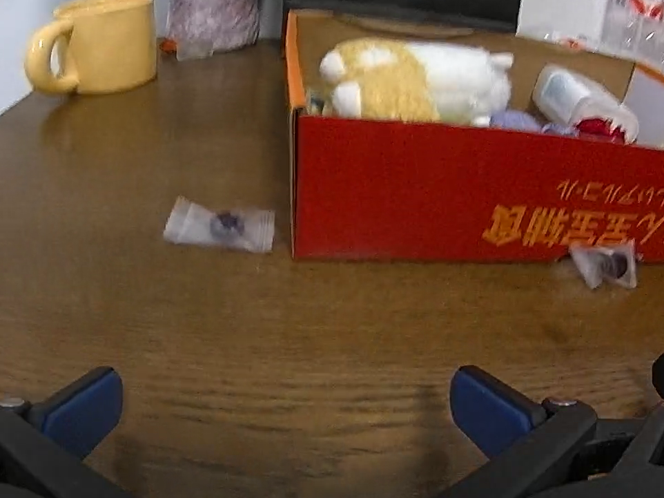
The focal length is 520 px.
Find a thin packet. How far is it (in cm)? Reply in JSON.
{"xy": [193, 225], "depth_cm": 24.4}
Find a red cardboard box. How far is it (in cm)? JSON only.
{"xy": [373, 188], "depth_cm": 20.8}
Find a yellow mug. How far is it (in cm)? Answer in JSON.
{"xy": [105, 34], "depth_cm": 40.0}
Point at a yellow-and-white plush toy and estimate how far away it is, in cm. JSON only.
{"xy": [377, 79], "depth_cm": 25.3}
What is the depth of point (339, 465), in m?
0.149
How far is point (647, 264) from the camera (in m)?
0.238
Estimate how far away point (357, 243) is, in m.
0.226
